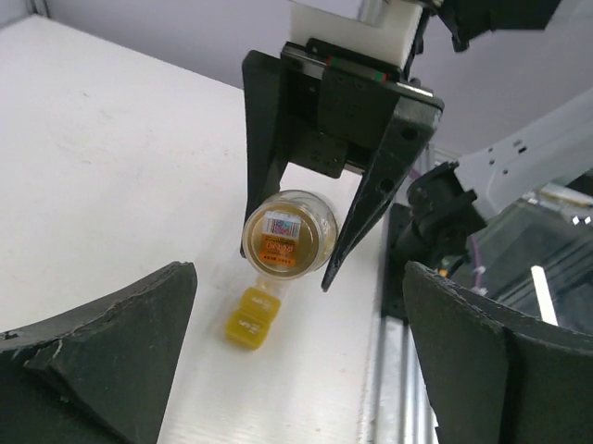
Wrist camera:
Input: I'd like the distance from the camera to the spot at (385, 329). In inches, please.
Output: Roughly 17.2 inches.
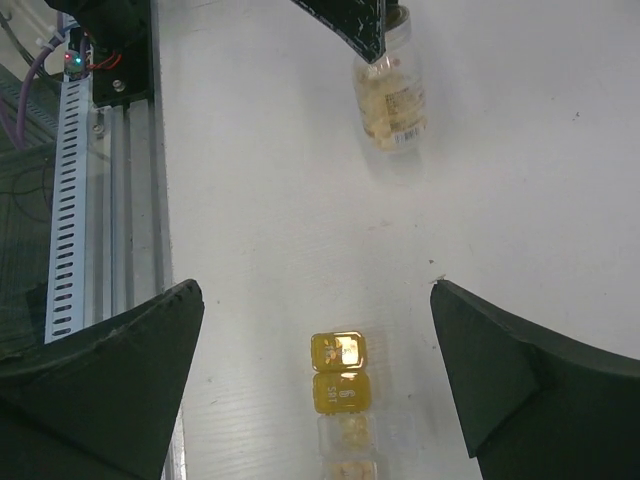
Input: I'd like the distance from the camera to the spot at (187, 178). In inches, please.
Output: Roughly 15.6 inches.
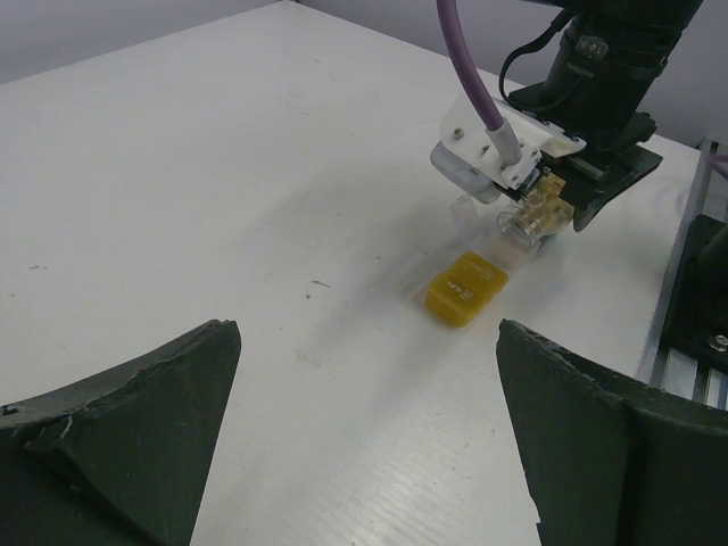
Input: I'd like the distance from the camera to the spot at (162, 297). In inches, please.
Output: Roughly 13.0 inches.
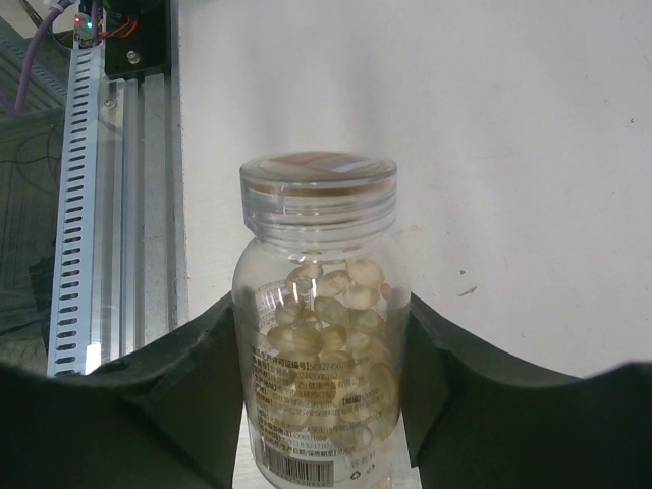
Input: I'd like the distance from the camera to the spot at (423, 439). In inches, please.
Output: Roughly 4.0 inches.
